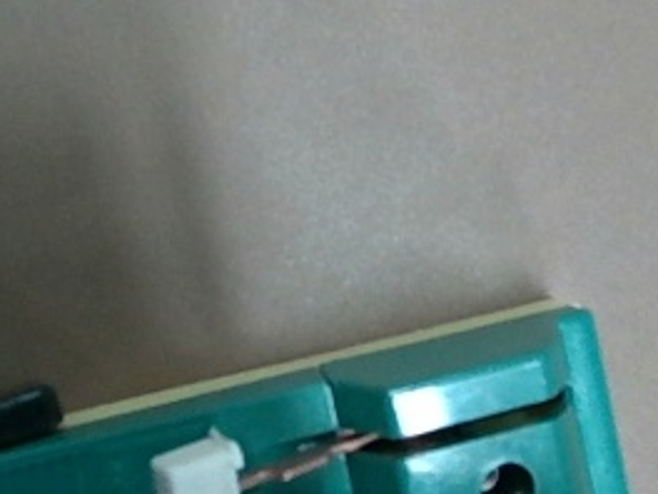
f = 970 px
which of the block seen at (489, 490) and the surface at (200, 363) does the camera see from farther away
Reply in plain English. The more distant is the surface at (200, 363).
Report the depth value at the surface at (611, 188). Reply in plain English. I'd estimate 20.3 centimetres.
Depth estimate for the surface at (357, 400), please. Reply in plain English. 15.9 centimetres, roughly.
